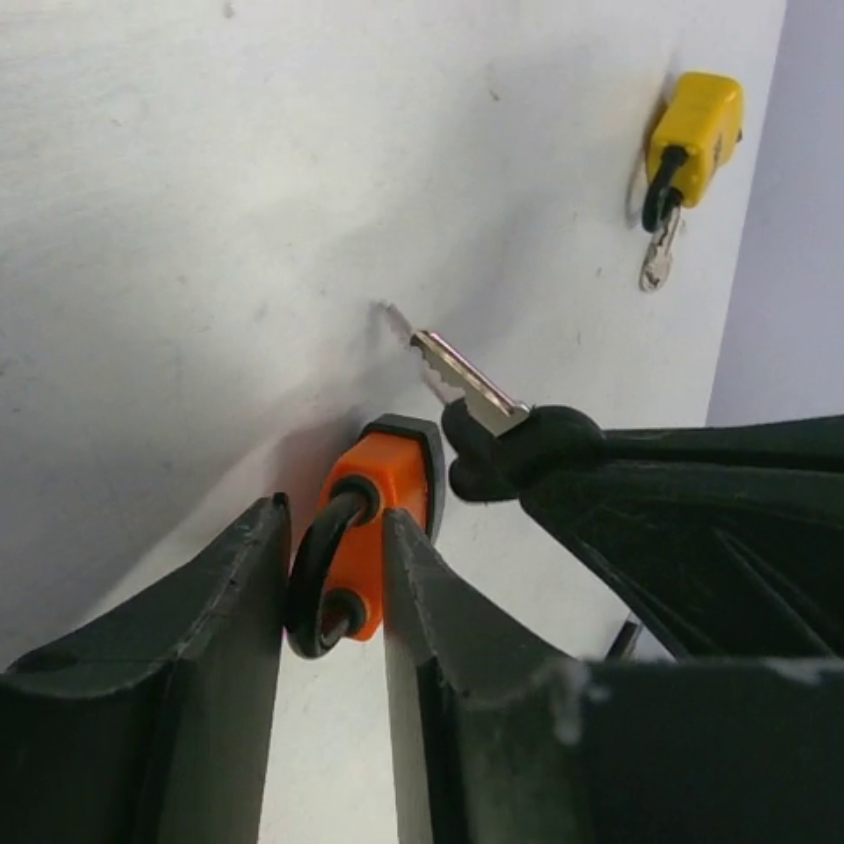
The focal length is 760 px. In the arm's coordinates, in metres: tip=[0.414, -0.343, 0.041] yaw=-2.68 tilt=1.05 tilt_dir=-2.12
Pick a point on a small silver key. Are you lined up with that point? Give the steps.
Small silver key: at (494, 408)
Spot straight below the gripper: (327, 516)
Error right in the picture ≈ 0.035 m
Error up in the picture ≈ 0.015 m
Picture right, in the arm's axes = (cos(yaw), sin(yaw)) = (cos(-2.68), sin(-2.68)) = (-0.895, -0.445)
Picture up, in the arm's axes = (-sin(yaw), cos(yaw)) = (0.445, -0.895)
Move = error right × picture right + error up × picture up = 0.035 × (-0.895, -0.445) + 0.015 × (0.445, -0.895) = (-0.025, -0.029) m
Goal = tip + move = (0.414, -0.343) + (-0.025, -0.029) = (0.389, -0.372) m
Distance to move = √((-0.025)² + (-0.029)²) = 0.038 m
Lined up (within 0.02 m)? 0.038 ≥ 0.02, so no
